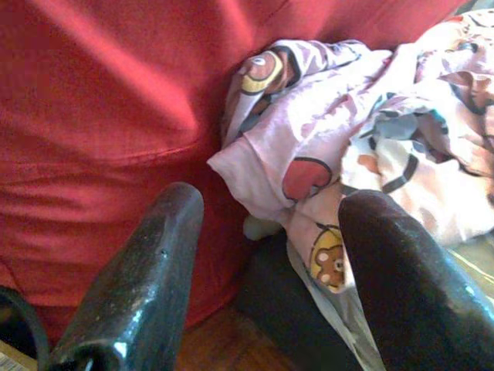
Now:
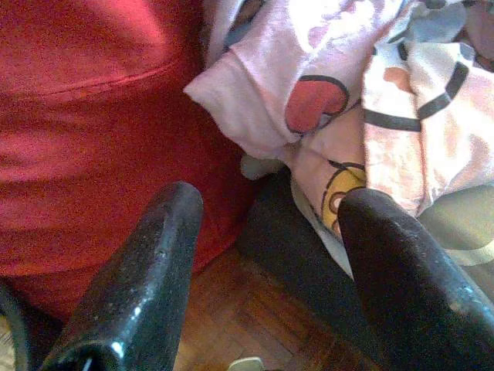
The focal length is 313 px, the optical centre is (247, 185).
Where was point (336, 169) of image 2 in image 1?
[321, 230]
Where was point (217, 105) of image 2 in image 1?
[230, 174]
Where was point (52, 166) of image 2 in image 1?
[100, 212]
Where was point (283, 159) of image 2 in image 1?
[280, 221]
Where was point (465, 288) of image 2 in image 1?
on the gripper
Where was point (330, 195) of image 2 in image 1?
[317, 251]
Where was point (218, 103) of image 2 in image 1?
[231, 173]
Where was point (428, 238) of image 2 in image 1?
on the gripper
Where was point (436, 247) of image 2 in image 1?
on the gripper
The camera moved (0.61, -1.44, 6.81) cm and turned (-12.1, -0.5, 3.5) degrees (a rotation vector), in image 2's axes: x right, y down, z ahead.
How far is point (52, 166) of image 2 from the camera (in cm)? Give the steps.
Same point in image 1: (100, 212)
Lens distortion: small
Corrected for the turn = (100, 212) rotated by (12.1, 0.5, -3.5) degrees = (103, 155)
Parallax in x = 103 − 52 = 51 px
Pixels from centre = 103 − 247 = -144 px
Depth = (focal length × move right − pixels from centre × move ahead) ÷ parallax = (313 × 0.61 − (-144) × 6.81) ÷ 51 = (190.93 − (-980.64)) ÷ 51 = 1171.57 ÷ 51 = 23.0 cm
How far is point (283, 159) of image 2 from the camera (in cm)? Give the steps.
Same point in image 1: (280, 221)
Lens distortion: small
Corrected for the turn = (280, 221) rotated by (12.1, 0.5, -3.5) degrees = (283, 153)
Parallax in y = 153 − 159 = -6 px, too small to triangulate
Depth by eye ≈ 31.5 cm
